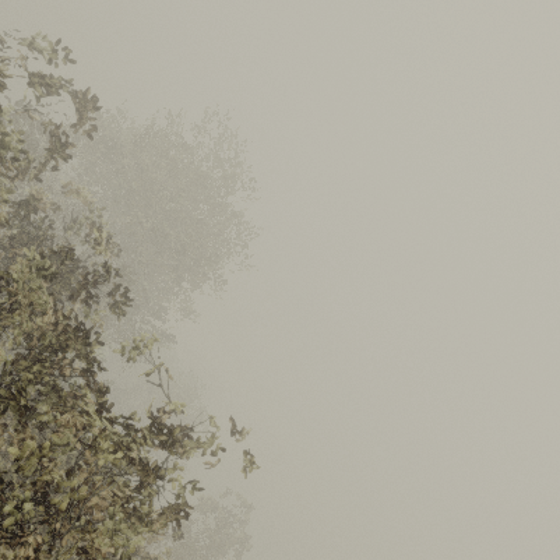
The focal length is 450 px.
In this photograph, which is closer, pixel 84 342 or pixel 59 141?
pixel 84 342

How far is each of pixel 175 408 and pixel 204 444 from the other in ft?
2.62

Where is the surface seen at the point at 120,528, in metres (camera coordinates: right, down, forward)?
(-2.02, 3.13, 5.24)

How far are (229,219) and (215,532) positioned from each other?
58.2 feet

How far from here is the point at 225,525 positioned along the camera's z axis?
2593cm

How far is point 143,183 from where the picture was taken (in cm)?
1928

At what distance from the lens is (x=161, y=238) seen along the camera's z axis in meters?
19.4

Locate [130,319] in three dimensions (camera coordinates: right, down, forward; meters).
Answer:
(-8.29, 2.17, 23.41)

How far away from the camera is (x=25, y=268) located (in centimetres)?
560

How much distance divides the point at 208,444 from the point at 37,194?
21.4ft

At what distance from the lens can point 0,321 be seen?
582cm

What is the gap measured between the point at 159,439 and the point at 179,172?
17.5 m

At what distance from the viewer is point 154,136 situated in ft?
63.2

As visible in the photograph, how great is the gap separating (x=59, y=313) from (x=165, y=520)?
330cm

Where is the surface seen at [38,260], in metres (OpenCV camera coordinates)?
(-3.44, -0.27, 5.95)

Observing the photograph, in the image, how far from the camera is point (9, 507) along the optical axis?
4393 mm

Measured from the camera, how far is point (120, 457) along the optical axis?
5.31m

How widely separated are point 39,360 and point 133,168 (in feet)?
51.7
